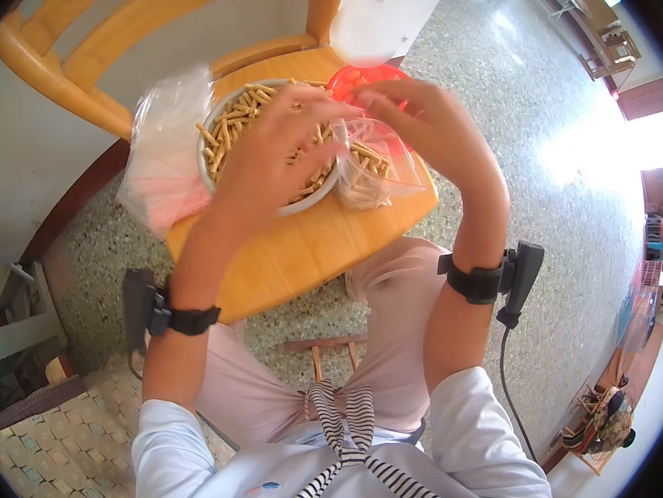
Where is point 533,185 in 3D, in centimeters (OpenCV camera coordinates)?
(96.3, -29.6, 89.6)

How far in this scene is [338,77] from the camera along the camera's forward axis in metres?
0.31

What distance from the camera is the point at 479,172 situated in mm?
160

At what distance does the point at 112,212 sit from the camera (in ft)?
2.19

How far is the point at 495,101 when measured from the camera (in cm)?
85.4

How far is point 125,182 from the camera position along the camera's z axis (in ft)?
0.95

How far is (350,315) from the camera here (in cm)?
81.0

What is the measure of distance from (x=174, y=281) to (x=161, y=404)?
13.2 cm

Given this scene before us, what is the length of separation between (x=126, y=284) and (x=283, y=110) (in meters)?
0.18

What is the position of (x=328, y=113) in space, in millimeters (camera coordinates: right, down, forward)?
(-1, -97, 165)

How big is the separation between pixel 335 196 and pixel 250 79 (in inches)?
9.82

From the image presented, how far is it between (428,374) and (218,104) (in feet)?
1.43

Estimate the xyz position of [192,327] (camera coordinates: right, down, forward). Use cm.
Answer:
(-12.5, 7.2, 19.8)

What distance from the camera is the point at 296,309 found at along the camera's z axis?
78.9cm

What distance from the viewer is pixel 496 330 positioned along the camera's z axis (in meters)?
0.90

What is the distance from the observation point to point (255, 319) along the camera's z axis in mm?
776

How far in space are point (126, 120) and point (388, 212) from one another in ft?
1.46
